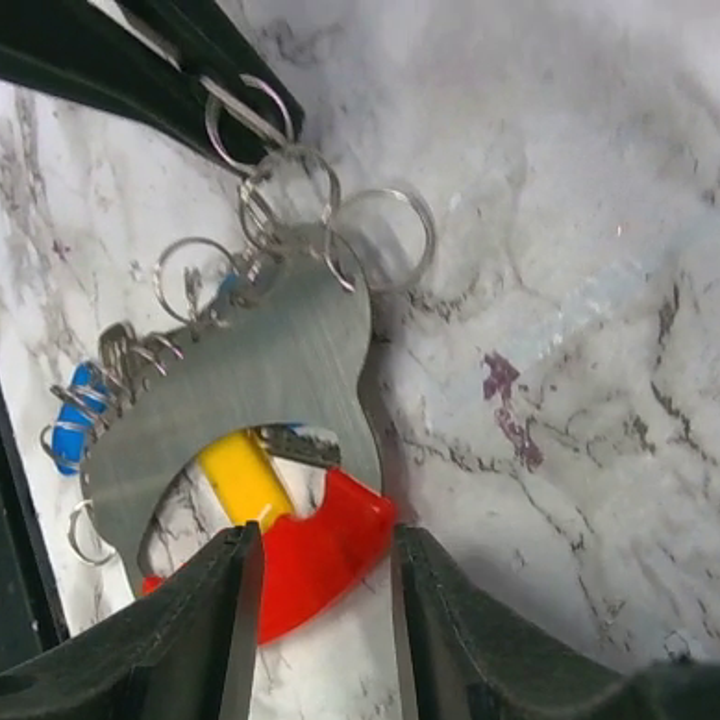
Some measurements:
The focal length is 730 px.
the red grip at (311, 558) distance from fingertips = 1.1 inches
